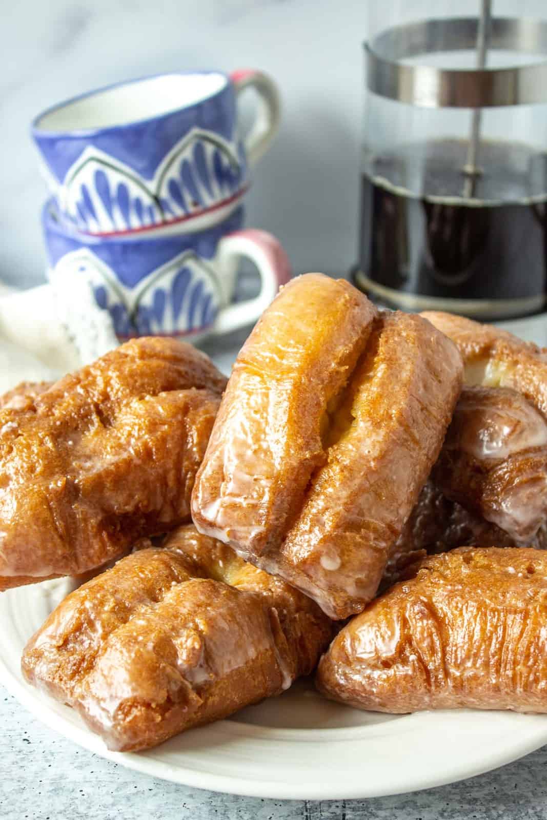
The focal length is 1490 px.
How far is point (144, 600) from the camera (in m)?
0.45
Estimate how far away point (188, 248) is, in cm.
66.8
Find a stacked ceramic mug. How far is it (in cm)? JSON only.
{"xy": [160, 200], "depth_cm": 65.3}
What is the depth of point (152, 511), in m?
0.48
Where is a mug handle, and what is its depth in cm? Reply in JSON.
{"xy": [266, 270], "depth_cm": 67.2}
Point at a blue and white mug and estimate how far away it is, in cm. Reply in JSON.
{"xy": [168, 277], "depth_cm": 66.8}
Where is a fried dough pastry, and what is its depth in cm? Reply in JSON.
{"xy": [327, 438], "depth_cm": 45.6}
